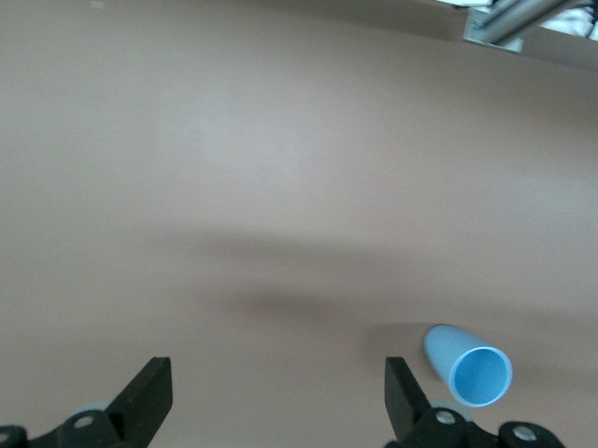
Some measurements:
the blue cup how wide
About 7.6 centimeters.
